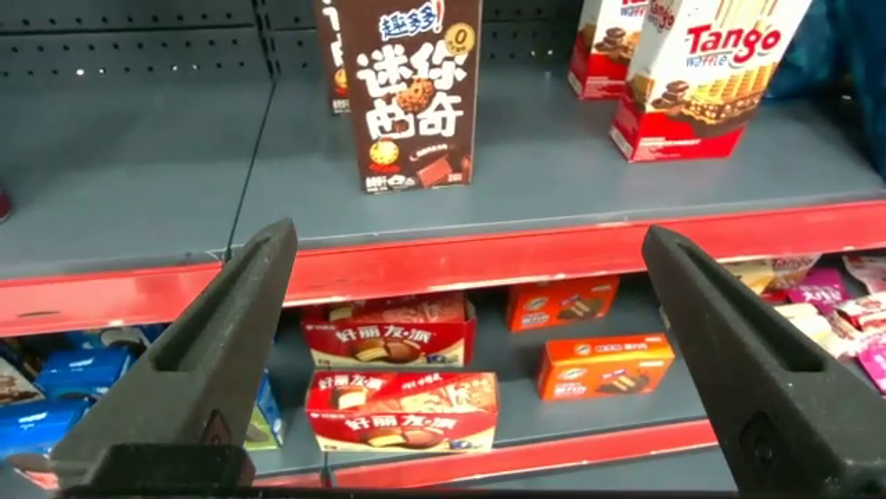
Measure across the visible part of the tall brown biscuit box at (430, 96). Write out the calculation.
Physical size ≈ 8.9 cm
Endpoints: (349, 96), (475, 96)
Size in pixels = 475 - 349 = 126 px
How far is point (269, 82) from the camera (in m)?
0.52
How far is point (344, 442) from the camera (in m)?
0.60
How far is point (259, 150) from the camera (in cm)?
41.2
